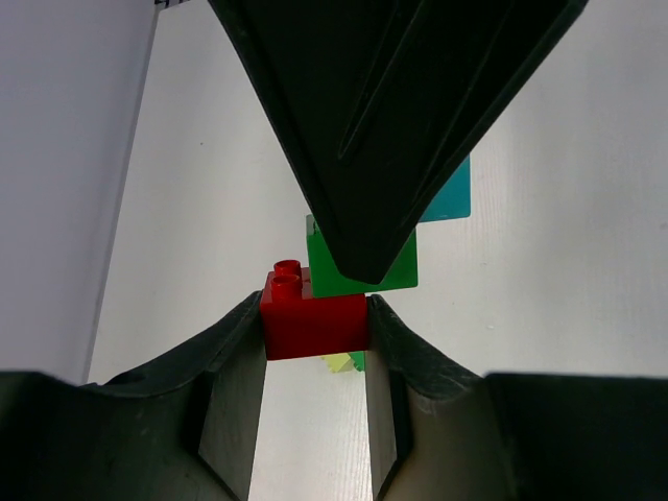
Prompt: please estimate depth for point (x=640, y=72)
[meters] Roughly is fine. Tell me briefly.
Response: Maybe 0.33 m.

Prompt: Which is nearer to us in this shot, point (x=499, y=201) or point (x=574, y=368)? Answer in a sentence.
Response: The nearer one is point (x=574, y=368).

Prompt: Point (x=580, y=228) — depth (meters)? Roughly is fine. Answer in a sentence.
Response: It's 0.33 m away.

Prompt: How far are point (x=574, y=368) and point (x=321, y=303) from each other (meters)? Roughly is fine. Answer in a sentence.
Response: I get 0.28 m.

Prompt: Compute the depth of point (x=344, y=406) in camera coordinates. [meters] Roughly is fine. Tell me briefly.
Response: 0.38 m.

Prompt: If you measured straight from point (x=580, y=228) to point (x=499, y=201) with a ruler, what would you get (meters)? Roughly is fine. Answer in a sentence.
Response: The distance is about 0.07 m.

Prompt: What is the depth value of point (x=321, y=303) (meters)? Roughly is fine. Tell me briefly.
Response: Maybe 0.12 m.

